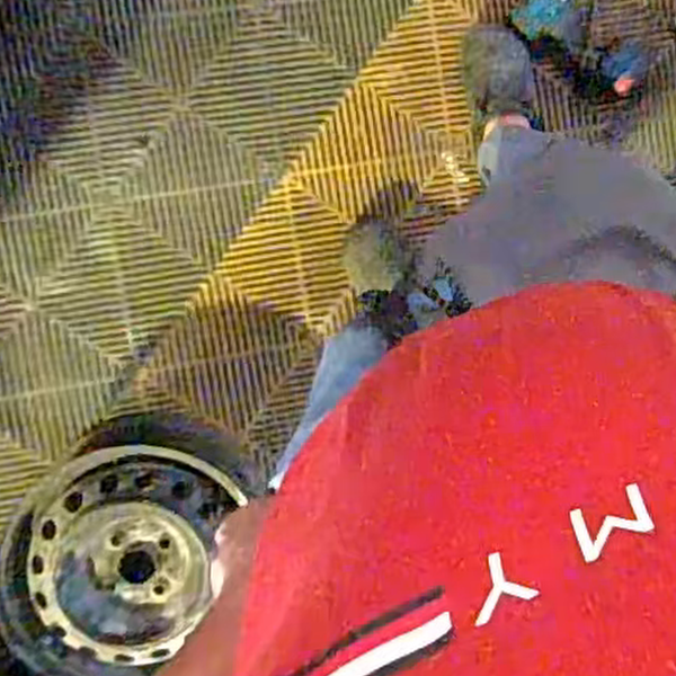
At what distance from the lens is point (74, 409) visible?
1495mm

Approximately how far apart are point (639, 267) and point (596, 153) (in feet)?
0.672

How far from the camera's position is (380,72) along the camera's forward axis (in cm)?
137.8

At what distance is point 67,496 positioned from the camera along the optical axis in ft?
4.543

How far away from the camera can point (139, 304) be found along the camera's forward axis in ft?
4.818

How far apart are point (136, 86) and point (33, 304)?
38.5 cm

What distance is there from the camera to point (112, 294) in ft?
4.801

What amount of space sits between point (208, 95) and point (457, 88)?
405mm

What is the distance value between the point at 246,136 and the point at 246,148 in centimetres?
1.8

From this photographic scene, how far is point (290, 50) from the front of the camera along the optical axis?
1.368 metres

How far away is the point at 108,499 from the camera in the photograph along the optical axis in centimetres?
140.4

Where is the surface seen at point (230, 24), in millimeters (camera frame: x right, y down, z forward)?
(-171, -505, 1351)

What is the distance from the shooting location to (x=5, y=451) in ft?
4.933

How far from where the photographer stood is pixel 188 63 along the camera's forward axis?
1.372 metres

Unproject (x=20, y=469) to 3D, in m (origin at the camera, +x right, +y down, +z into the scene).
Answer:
(-0.490, 0.195, 1.511)

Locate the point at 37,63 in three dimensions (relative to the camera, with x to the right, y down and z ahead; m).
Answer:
(-0.462, -0.435, 1.377)
